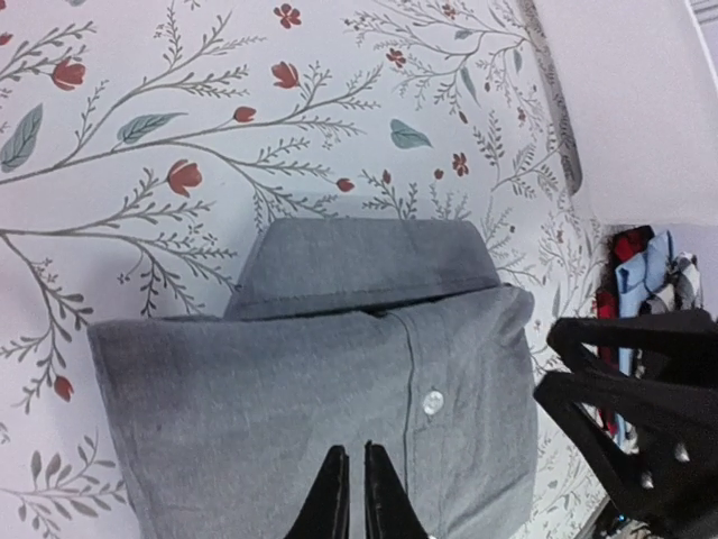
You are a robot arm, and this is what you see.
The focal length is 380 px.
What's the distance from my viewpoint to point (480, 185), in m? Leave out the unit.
0.251
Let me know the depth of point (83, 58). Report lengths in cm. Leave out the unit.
12.2
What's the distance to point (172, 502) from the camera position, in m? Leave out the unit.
0.110
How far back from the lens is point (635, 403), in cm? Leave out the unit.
10.2
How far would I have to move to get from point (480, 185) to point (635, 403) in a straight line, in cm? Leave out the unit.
18.1
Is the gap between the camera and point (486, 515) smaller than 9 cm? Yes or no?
No.
